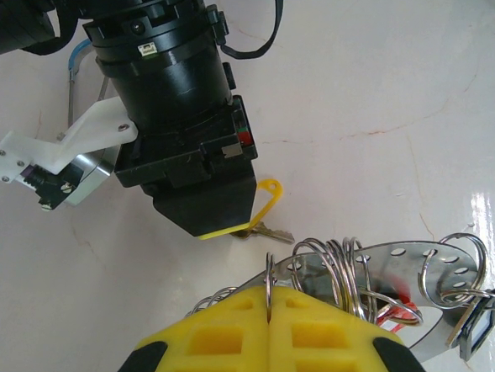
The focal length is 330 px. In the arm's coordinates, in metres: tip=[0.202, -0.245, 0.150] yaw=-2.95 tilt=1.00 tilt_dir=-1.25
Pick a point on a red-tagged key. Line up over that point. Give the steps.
Red-tagged key: pixel (401, 315)
Spot straight below the gripper: (316, 346)
Gap right in the picture: about 0.041 m
Gap up in the picture: about 0.001 m
Picture right, in the arm's axes = (cos(yaw), sin(yaw)) = (cos(-2.95), sin(-2.95)) = (-0.982, -0.190)
Picture up, in the arm's axes = (-sin(yaw), cos(yaw)) = (0.190, -0.982)
Move = gap right * picture right + gap up * picture up = 0.041 * (-0.982, -0.190) + 0.001 * (0.190, -0.982) = (-0.040, -0.009) m
Target = tip + move = (0.202, -0.245) + (-0.040, -0.009) = (0.162, -0.254) m
Distance to move = sqrt((-0.040)^2 + (-0.009)^2) = 0.041 m
Lined up already (within 0.02 m)? 0.041 >= 0.02, so no
